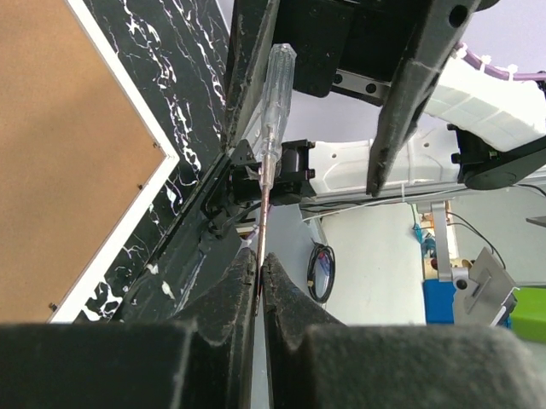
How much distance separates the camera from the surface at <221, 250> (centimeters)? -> Roughly 56.6 cm from the viewpoint.
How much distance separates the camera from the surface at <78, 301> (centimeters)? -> The camera is 30.5 cm from the surface at <78, 301>.
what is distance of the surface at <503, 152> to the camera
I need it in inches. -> I'd say 16.8 in.
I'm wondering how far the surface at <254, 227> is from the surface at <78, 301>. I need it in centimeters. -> Best guess: 38.9 cm.
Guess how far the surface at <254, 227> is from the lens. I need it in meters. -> Roughly 0.669 m.
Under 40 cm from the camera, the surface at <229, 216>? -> no
